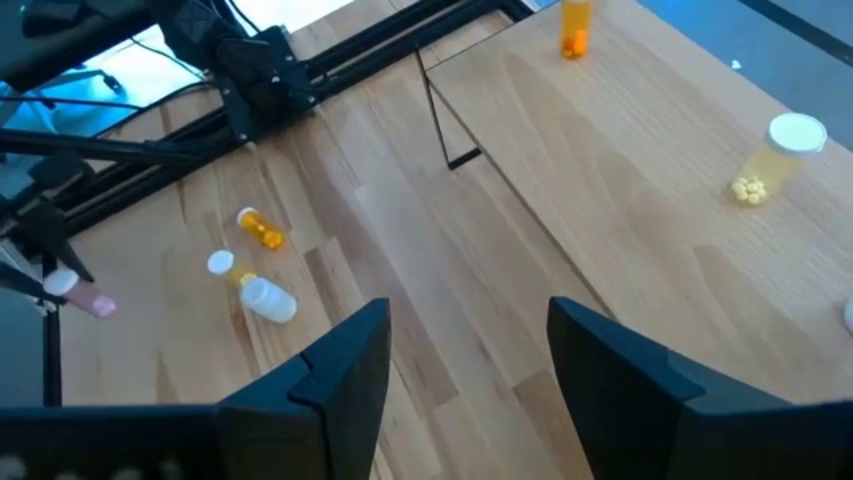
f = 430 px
The left/right displacement of the white bottle at column 264, row 298 relative to the tool tip is 0.183 meters to the left.
I can touch the placed bottle at column 795, row 138 with my fingertips by moving 0.185 meters to the right, 0.026 meters up and 0.142 meters forward.
Relative to the end effector, the pink bottle at column 67, row 286 falls on the left.
